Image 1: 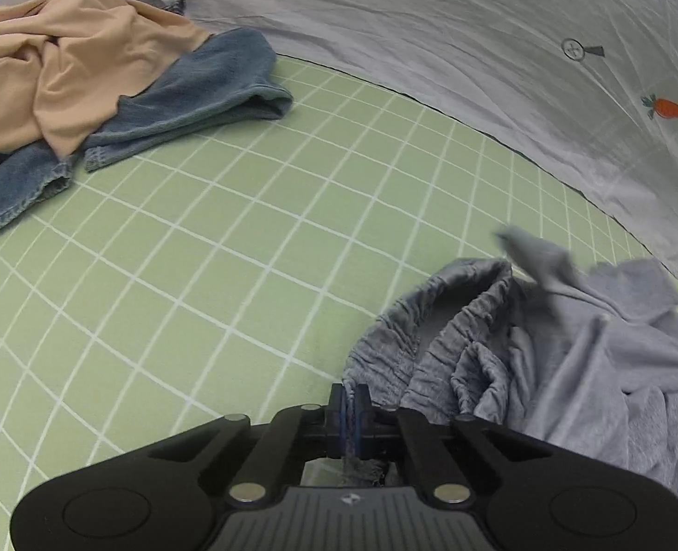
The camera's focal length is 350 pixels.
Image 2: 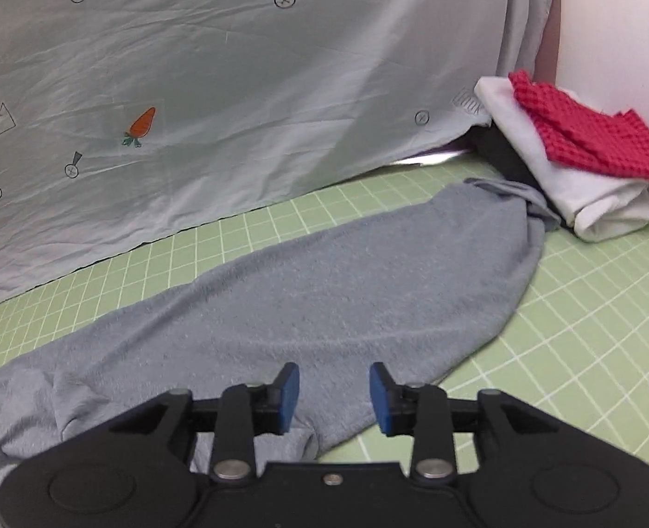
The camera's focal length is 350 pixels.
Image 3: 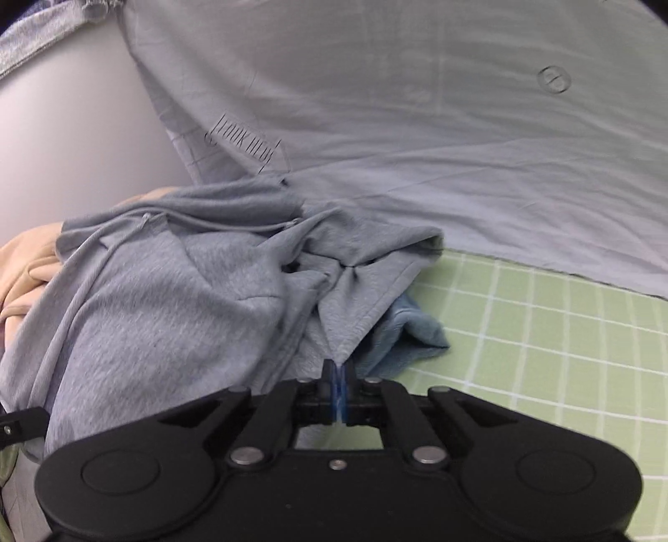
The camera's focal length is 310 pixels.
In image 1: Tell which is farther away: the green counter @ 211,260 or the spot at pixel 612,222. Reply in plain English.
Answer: From the camera's viewpoint, the farther of the green counter @ 211,260 and the spot at pixel 612,222 is the spot at pixel 612,222.
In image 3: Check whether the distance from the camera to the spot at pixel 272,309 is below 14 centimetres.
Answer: no
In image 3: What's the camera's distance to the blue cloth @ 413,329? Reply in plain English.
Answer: The range from the camera to the blue cloth @ 413,329 is 22.1 centimetres.
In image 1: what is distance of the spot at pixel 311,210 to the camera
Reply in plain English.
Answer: Looking through the camera, the spot at pixel 311,210 is about 25.0 centimetres away.
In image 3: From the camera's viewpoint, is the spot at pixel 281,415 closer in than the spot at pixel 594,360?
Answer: yes
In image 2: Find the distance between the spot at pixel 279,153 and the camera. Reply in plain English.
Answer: Seen from the camera, the spot at pixel 279,153 lies at a depth of 51.8 centimetres.
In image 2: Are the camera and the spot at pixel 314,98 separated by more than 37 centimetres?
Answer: yes
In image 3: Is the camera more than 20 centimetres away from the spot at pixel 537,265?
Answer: yes
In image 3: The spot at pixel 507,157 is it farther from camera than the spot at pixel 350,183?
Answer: no
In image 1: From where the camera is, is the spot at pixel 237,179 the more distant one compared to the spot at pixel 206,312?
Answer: yes
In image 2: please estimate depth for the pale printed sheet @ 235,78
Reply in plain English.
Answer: As far as I can tell, the pale printed sheet @ 235,78 is 44.4 centimetres from the camera.
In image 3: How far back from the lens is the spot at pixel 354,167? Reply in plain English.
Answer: In camera coordinates, the spot at pixel 354,167 has a depth of 38.3 centimetres.
